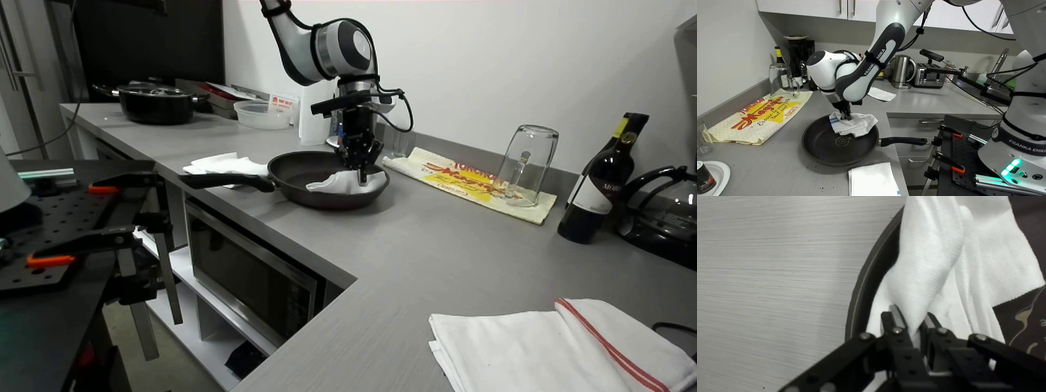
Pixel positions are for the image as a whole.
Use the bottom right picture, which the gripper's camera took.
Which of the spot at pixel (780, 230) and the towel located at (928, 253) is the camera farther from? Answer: spot at pixel (780, 230)
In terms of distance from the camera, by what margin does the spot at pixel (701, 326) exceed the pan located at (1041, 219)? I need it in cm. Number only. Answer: 16.7
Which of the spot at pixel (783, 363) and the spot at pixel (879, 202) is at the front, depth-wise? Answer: spot at pixel (879, 202)
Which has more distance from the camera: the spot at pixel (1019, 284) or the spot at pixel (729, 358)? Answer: spot at pixel (729, 358)
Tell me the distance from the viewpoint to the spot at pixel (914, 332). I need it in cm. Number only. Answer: 14.3
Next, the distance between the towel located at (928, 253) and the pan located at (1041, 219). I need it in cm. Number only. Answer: 11.3
